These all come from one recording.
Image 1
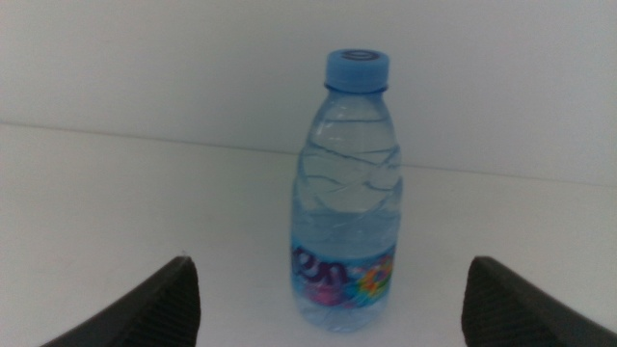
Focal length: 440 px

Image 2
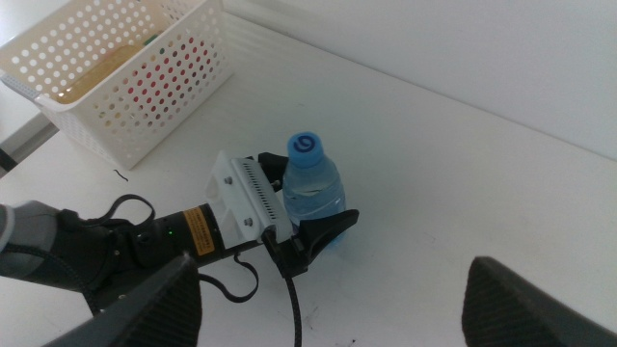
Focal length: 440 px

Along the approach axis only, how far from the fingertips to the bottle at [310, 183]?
27.1 centimetres
